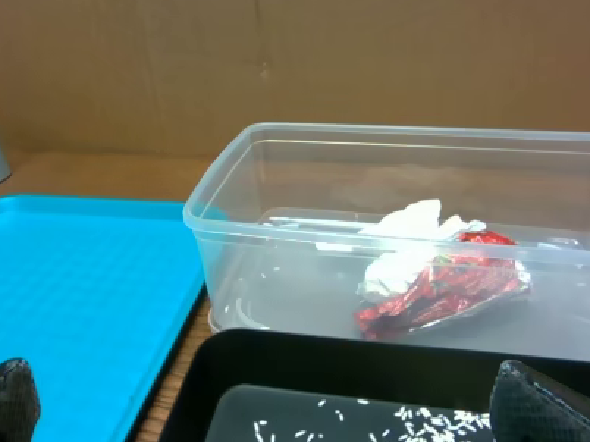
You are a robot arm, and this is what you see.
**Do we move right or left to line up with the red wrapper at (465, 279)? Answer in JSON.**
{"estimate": "right"}

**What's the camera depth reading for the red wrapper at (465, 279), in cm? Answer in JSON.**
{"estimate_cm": 27.0}

